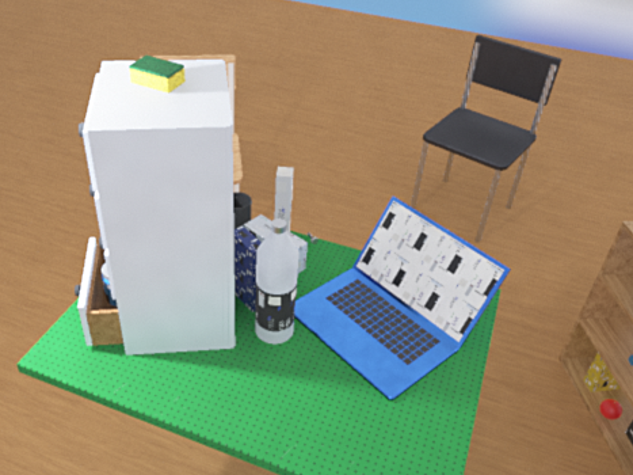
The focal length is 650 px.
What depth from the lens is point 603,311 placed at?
258.5cm

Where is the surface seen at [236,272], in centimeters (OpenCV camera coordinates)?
(-18.9, 8.1, 151.2)

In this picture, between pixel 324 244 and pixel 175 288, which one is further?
pixel 324 244

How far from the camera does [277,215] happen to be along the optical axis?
1.692 meters

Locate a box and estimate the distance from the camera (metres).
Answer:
(246, 266), 1.462 metres

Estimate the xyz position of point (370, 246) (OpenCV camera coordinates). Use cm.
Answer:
(13.4, 2.2, 163.5)

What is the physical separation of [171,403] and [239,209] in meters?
0.554

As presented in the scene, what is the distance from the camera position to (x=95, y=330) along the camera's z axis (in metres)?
1.365

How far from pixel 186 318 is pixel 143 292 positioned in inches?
4.58

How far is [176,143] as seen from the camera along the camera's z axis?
42.78 inches

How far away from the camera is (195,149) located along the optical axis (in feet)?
3.612

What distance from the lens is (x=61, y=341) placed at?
4.630 feet

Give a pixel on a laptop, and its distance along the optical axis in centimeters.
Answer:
(403, 300), 156.8 centimeters

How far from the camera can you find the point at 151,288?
1.285 metres

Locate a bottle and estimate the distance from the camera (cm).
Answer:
[275,285], 134.3 cm

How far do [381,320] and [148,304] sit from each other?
542 mm

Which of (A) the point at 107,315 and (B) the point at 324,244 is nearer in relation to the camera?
(A) the point at 107,315

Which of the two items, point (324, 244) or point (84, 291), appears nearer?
point (84, 291)

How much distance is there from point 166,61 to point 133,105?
12.0 cm

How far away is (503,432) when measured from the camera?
8.059 feet
